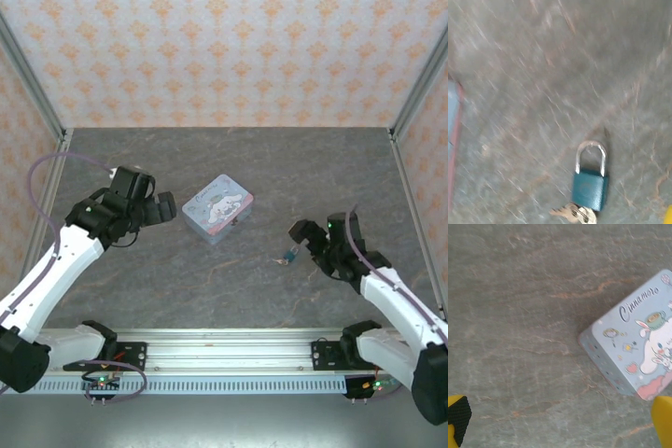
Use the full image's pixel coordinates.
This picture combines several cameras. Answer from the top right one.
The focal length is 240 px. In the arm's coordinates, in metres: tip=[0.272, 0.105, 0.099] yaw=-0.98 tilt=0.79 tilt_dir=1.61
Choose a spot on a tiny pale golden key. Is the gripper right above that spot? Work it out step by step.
Tiny pale golden key: at (573, 213)
Going straight down, the gripper lands at: (627, 172)
Error right in the picture ~ -0.042 m
Error up in the picture ~ -0.041 m
Picture right, in the arm's axes = (cos(yaw), sin(yaw)) = (cos(-0.98), sin(-0.98)) = (0.557, -0.830)
Picture up, in the arm's axes = (-sin(yaw), cos(yaw)) = (0.830, 0.557)
Move = error right * picture right + error up * picture up = -0.042 * (0.557, -0.830) + (-0.041) * (0.830, 0.557) = (-0.057, 0.012) m
New position = tip + move = (0.272, 0.105) + (-0.057, 0.012) = (0.215, 0.117) m
Distance to move = sqrt((-0.057)**2 + 0.012**2) = 0.058 m
Lined up (within 0.02 m)? 0.058 >= 0.02, so no
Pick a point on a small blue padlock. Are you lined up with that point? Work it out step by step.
Small blue padlock: at (591, 189)
Going straight down, the gripper lands at: (627, 172)
Error right in the picture ~ -0.022 m
Error up in the picture ~ -0.014 m
Picture right, in the arm's axes = (cos(yaw), sin(yaw)) = (cos(-0.98), sin(-0.98)) = (0.557, -0.830)
Picture up, in the arm's axes = (-sin(yaw), cos(yaw)) = (0.830, 0.557)
Move = error right * picture right + error up * picture up = -0.022 * (0.557, -0.830) + (-0.014) * (0.830, 0.557) = (-0.024, 0.010) m
New position = tip + move = (0.272, 0.105) + (-0.024, 0.010) = (0.248, 0.115) m
Distance to move = sqrt((-0.024)**2 + 0.010**2) = 0.026 m
Lined up (within 0.02 m)? 0.026 >= 0.02, so no
